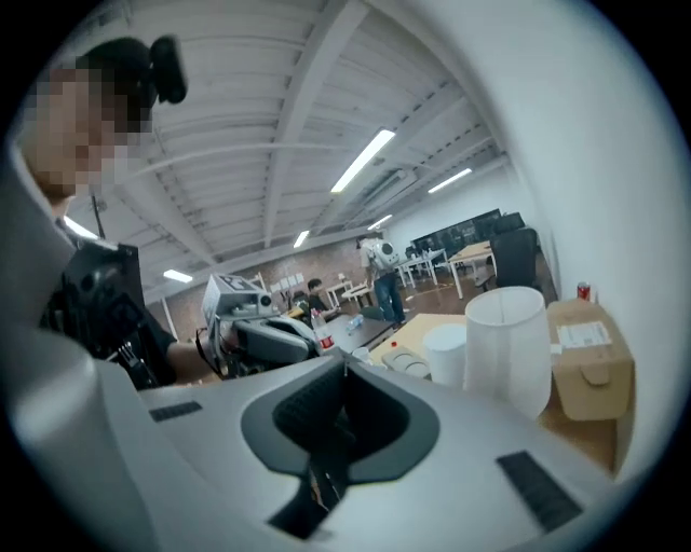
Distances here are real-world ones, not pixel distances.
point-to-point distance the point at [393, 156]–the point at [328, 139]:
1.1 m.
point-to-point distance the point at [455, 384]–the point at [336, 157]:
3.1 m.
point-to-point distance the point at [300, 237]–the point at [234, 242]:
1.7 m.
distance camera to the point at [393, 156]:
2.3 m.
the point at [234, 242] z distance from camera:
3.6 m.
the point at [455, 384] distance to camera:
0.3 m.
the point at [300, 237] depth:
4.1 m.
